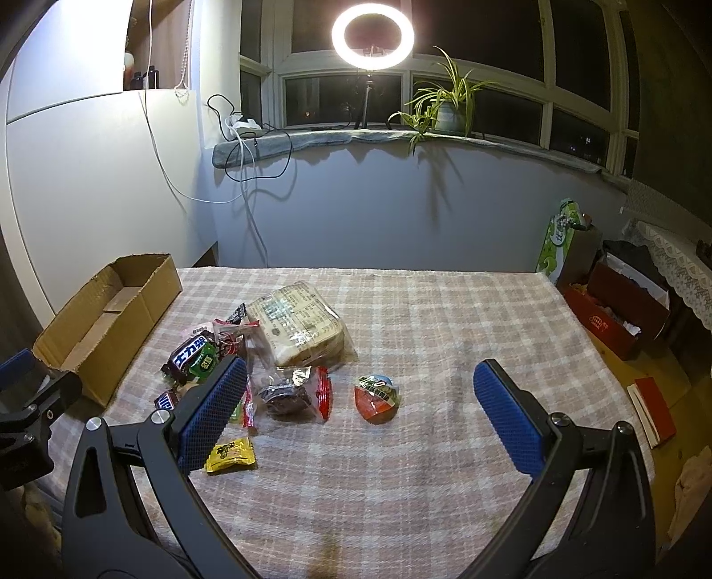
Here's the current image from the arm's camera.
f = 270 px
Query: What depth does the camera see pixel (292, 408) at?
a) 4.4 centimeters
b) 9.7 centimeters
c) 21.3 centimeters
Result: c
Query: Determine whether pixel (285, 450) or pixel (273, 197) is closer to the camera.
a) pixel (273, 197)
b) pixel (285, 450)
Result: b
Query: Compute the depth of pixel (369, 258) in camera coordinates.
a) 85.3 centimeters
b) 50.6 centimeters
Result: a
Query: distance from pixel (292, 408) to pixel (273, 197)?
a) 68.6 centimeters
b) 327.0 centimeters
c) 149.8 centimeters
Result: a
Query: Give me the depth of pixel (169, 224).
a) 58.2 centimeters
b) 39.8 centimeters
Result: a
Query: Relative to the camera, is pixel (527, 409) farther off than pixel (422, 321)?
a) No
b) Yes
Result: a
